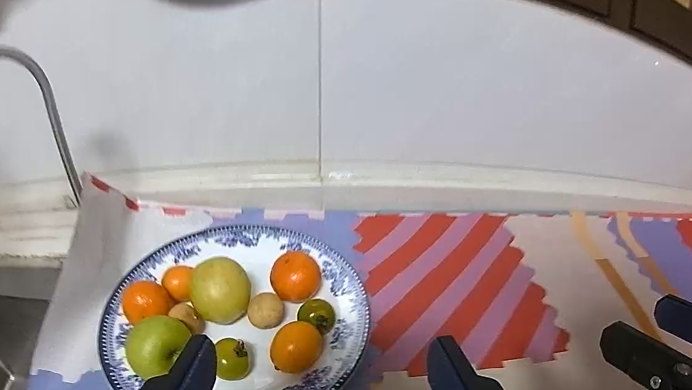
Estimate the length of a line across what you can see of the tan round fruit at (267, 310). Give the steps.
Actual size ~ 2.8 cm
Opposite edges: (247, 310), (285, 310)
Apparent size = 285 - 247 = 38 px
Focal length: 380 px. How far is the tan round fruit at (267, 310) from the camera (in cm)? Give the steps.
Depth = focal length * actual size / apparent size = 380 * 2.8 / 38 = 28.0 cm
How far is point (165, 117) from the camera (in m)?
0.35
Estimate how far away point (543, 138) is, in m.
0.36
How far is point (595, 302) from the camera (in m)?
0.30
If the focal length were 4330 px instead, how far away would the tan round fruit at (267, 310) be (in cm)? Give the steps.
Depth = focal length * actual size / apparent size = 4330 * 2.8 / 38 = 319.1 cm
